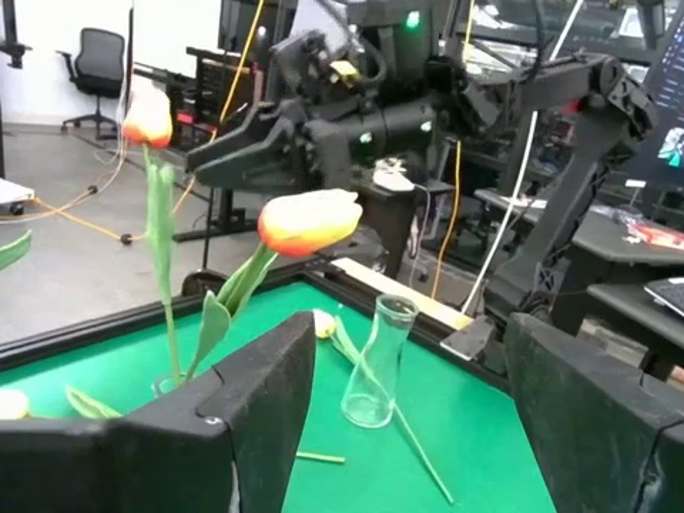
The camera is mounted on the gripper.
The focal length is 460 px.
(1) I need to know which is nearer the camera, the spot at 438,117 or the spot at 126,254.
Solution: the spot at 438,117
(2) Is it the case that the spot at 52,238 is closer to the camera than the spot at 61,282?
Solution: nope
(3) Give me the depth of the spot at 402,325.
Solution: 48 cm
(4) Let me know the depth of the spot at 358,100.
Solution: 36 cm
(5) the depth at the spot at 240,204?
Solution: 353 cm
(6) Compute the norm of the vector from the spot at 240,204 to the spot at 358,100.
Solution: 328 cm
